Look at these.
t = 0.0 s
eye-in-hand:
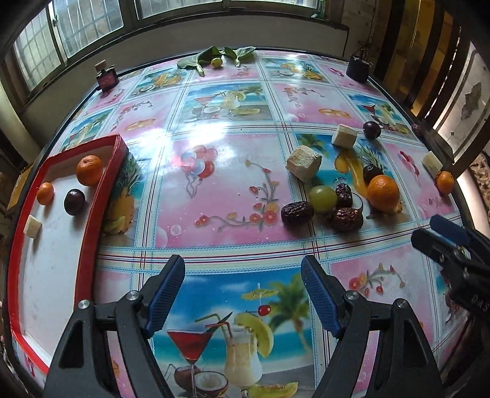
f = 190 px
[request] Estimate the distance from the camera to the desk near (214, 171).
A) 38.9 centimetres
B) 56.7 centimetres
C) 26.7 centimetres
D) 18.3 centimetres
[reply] D) 18.3 centimetres
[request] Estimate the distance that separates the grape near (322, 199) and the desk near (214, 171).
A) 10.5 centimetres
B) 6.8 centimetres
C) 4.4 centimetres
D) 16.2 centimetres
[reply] A) 10.5 centimetres
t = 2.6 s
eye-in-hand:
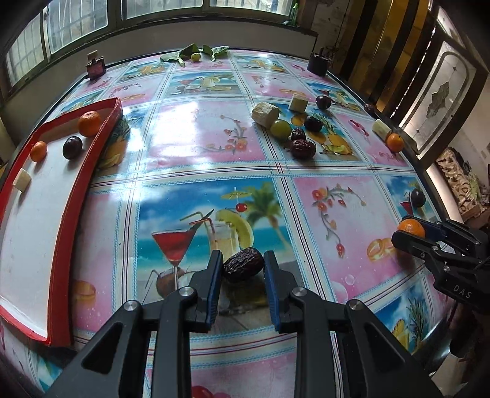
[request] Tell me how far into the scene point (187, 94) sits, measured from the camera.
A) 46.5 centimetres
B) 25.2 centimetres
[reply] B) 25.2 centimetres
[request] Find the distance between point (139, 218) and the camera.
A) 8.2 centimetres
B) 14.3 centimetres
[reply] B) 14.3 centimetres
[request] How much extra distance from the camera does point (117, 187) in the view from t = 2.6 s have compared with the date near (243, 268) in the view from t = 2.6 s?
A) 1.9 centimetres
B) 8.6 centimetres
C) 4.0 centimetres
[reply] C) 4.0 centimetres
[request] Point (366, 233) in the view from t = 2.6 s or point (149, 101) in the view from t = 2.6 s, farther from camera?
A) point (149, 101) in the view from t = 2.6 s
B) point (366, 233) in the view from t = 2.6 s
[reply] A) point (149, 101) in the view from t = 2.6 s
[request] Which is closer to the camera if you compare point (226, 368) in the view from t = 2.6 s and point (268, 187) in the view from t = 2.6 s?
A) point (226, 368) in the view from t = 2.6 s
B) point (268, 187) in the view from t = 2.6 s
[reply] A) point (226, 368) in the view from t = 2.6 s
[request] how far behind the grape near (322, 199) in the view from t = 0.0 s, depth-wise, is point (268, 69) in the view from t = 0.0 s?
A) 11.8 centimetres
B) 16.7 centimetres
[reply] B) 16.7 centimetres
